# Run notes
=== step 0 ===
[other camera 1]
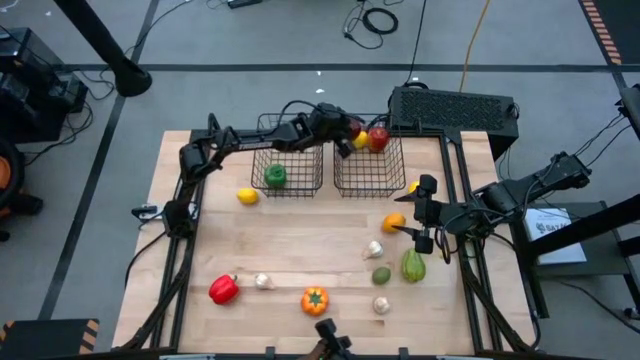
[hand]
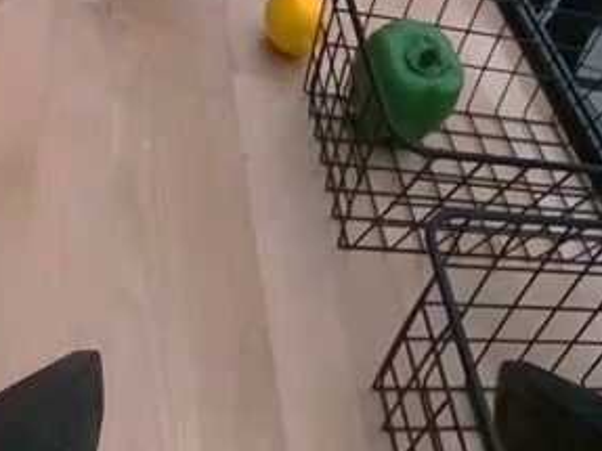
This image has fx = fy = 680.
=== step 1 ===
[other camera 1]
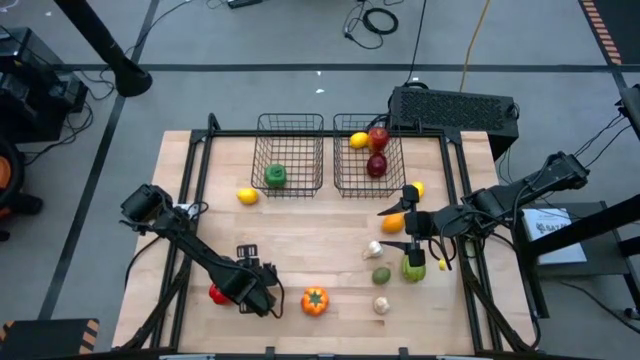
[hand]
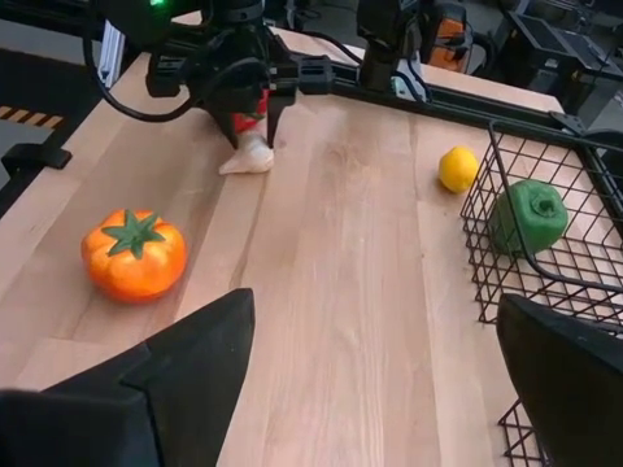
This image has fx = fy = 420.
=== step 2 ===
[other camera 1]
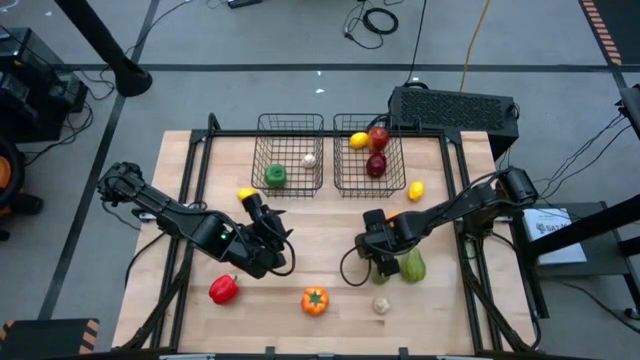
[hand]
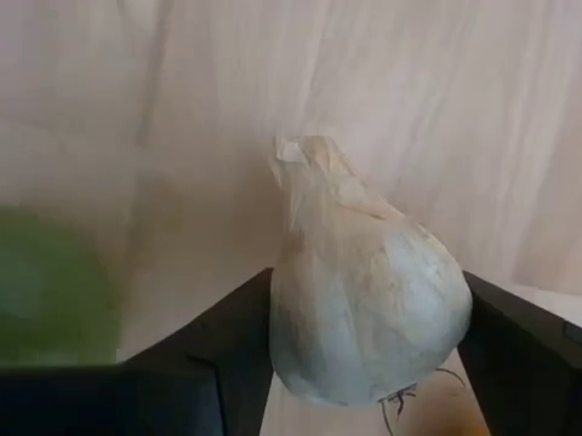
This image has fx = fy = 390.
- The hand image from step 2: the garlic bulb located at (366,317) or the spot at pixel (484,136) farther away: spot at pixel (484,136)
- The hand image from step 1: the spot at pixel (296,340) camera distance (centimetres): 38
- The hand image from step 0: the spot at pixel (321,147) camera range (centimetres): 52
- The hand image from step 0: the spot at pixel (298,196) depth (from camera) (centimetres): 48
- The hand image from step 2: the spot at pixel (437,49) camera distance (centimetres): 13
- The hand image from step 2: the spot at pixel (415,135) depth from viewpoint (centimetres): 13
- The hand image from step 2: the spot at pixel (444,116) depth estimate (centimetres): 13
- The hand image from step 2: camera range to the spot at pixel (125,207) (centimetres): 13
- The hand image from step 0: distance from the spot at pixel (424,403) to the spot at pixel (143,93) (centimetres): 29
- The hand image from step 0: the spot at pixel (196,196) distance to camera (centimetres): 45
